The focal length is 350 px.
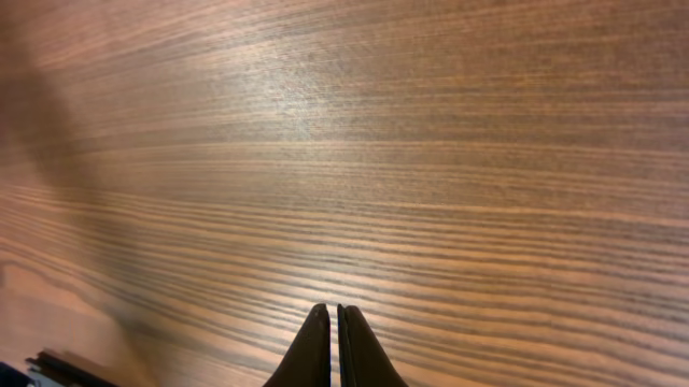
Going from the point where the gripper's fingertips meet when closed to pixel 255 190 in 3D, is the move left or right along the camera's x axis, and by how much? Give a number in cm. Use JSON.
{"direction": "left", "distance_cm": 6.1}

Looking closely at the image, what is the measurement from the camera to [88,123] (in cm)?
32.7

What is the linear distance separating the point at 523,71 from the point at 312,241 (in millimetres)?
157

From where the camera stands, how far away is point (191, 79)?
25.9cm

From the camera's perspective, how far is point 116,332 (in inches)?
14.70

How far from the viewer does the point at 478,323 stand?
0.197 m

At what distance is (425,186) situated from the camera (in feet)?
0.644

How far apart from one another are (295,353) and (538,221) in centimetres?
15.4

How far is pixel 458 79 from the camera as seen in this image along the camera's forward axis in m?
0.179

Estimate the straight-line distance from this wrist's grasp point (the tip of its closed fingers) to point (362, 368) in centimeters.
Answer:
3.5

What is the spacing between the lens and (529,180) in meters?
0.173

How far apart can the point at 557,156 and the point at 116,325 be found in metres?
0.431

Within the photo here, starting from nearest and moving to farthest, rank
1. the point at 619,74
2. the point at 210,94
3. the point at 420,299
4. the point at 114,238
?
the point at 619,74, the point at 420,299, the point at 210,94, the point at 114,238

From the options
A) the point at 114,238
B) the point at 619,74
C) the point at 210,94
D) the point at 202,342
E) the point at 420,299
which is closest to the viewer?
the point at 619,74

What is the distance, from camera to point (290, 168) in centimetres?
23.4

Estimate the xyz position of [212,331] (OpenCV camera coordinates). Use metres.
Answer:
(-0.112, 0.121, 0.302)

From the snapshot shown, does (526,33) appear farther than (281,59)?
No

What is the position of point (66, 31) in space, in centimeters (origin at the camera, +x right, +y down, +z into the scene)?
(-25.2, -14.8, 31.6)

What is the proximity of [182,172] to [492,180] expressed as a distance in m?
0.230

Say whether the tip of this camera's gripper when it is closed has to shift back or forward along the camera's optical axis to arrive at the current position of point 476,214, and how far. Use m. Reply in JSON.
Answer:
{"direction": "forward", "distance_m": 0.092}

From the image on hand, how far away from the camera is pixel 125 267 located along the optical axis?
34.3 cm

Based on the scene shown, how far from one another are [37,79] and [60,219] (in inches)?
5.85

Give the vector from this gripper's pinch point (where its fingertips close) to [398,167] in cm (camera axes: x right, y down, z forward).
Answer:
(3.3, -5.0, 10.6)

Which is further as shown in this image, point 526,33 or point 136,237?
point 136,237

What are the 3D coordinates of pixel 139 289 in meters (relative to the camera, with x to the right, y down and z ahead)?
(-0.197, 0.095, 0.339)

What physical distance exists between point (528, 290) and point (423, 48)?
5.47 inches

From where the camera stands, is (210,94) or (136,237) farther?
(136,237)
